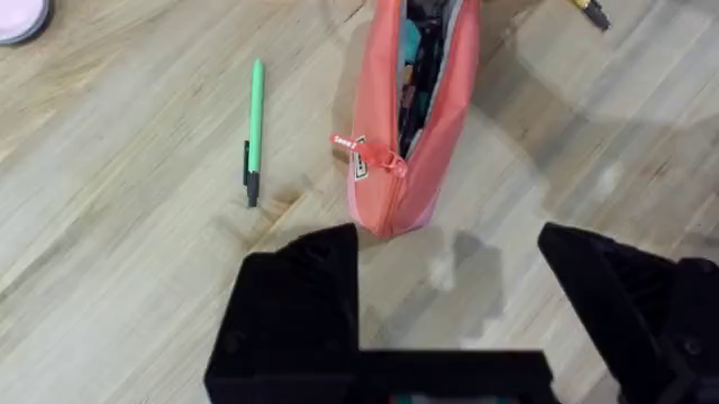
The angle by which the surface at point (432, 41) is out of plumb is 60 deg.
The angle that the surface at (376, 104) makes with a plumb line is 23 deg.
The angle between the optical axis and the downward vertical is 9 deg.
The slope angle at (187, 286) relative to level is 0 deg.
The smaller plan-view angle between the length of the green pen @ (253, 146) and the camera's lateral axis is 89 deg.
